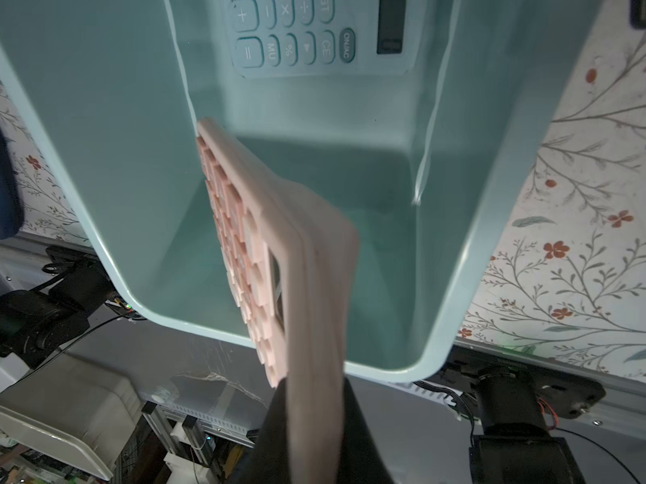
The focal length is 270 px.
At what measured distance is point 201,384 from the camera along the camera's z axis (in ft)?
1.970

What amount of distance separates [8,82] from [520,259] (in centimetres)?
37.4

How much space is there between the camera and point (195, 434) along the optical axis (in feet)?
2.428

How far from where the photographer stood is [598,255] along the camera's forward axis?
249mm

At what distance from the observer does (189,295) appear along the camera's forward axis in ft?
0.668

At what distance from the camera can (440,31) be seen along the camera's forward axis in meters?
0.176

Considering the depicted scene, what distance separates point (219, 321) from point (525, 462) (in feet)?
0.986

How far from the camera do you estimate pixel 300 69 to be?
206 mm

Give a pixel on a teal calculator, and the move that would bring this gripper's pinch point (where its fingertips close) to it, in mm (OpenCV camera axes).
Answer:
(310, 37), offset (-8, -185, 95)

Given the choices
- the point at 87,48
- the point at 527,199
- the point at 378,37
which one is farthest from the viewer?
the point at 527,199

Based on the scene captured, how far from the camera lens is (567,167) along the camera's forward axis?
217 millimetres

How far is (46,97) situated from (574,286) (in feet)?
1.375

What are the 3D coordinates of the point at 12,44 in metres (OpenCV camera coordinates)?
(-0.134, -0.079, 0.112)

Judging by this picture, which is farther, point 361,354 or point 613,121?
point 613,121

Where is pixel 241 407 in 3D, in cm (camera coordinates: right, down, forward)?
(-18.7, 35.1, 61.9)

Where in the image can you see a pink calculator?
(273, 251)

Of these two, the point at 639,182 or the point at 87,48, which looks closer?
the point at 87,48

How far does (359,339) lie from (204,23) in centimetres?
24.2

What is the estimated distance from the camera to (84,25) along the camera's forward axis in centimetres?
13.7
